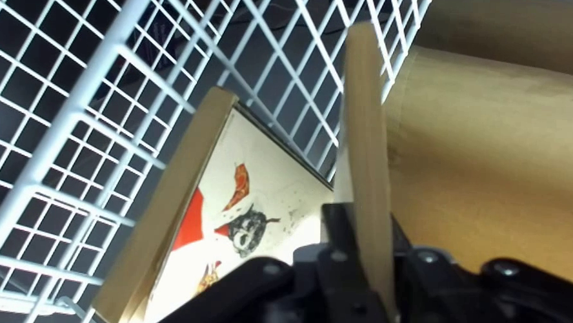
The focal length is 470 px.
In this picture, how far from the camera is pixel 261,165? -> 21.0 cm.
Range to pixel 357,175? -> 14.1 cm.
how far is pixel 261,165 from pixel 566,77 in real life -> 40.3 cm.
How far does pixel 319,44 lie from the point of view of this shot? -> 27.2 cm.
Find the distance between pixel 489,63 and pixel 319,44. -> 31.7 cm.
